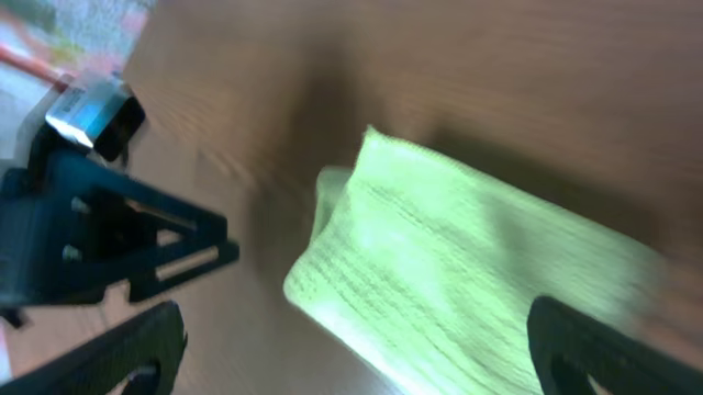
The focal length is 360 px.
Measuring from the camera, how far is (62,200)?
0.16m

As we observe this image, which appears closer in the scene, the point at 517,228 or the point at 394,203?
the point at 517,228

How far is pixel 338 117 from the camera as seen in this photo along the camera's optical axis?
30.4 centimetres

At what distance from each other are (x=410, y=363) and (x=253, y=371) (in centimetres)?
15.6

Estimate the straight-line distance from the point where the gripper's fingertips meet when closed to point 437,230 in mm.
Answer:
111

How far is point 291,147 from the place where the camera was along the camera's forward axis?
0.33 m

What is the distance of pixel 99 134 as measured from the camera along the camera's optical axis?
202 millimetres

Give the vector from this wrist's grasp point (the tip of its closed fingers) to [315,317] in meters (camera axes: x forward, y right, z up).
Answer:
(0.119, -0.019, -0.038)

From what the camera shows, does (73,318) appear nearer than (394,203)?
No

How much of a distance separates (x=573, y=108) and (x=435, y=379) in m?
0.17

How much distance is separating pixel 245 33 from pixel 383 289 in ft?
1.23

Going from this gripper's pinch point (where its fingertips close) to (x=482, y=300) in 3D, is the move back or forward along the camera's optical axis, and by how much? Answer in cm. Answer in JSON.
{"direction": "forward", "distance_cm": 8.3}

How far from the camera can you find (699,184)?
162 mm

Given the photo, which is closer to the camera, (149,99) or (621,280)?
(621,280)

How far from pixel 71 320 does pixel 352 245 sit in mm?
494

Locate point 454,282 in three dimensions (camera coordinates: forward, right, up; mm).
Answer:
(184, 55, -45)

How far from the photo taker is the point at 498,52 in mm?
237

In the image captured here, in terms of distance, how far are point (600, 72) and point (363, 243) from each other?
16.5 centimetres

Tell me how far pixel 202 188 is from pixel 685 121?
394 millimetres

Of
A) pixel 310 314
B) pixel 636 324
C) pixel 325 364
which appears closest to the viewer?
pixel 636 324

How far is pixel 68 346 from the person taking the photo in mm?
474

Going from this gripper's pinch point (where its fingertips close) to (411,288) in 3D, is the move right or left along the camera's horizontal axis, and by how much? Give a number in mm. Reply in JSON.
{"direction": "right", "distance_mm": 34}

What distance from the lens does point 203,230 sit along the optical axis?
17.8 cm

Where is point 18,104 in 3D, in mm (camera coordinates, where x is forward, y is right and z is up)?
(832, -778, 215)

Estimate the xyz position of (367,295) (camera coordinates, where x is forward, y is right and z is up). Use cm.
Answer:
(20.2, 1.1, -5.7)

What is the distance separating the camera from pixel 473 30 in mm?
253

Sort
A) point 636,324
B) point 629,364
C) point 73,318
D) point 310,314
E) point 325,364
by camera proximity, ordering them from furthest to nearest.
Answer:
point 73,318 → point 325,364 → point 310,314 → point 636,324 → point 629,364
